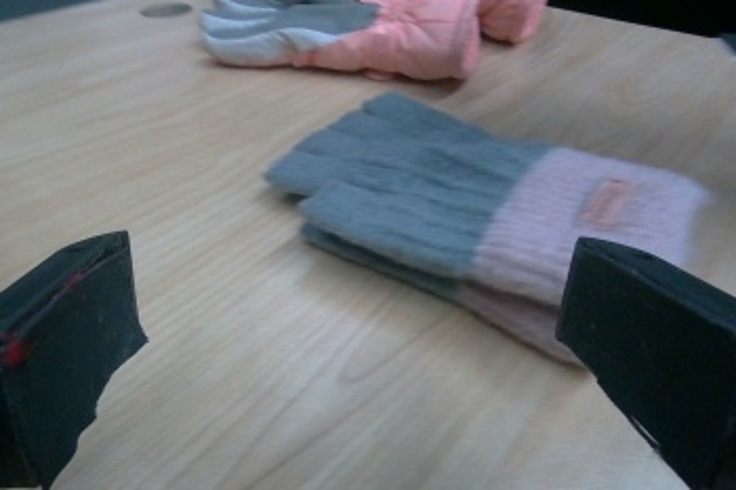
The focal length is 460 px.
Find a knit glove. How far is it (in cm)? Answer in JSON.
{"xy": [469, 205], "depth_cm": 16.4}
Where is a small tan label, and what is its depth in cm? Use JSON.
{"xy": [604, 209], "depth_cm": 14.7}
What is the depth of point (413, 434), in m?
0.130
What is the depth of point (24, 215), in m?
0.208
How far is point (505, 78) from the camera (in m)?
0.311
